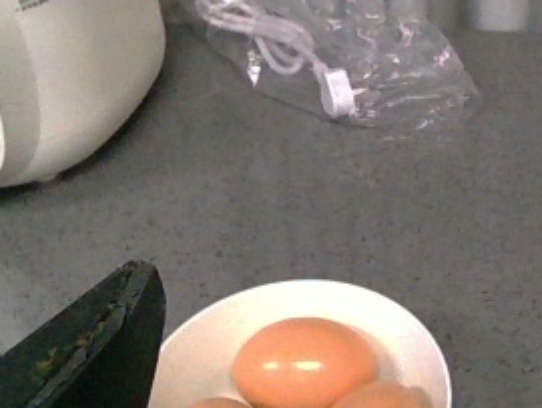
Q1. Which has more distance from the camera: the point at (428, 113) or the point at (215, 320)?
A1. point at (428, 113)

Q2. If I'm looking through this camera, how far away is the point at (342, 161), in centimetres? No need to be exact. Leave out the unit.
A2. 51

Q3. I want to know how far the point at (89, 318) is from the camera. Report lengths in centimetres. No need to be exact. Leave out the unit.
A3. 9

